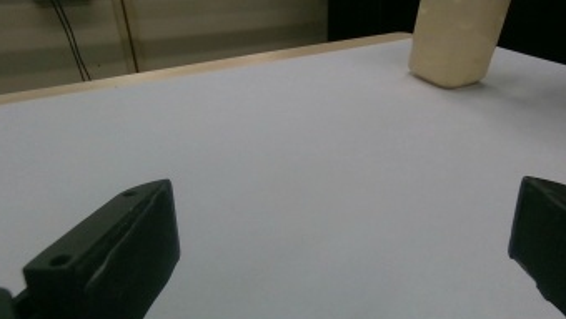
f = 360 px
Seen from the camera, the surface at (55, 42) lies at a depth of 1.278 meters.
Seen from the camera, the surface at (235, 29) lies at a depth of 1.627 meters.
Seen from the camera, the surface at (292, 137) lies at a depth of 0.328 meters.
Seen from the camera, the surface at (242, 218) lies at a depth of 0.235 meters.
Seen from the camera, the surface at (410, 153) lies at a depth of 0.306 meters.
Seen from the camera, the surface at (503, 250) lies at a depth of 0.213 meters.
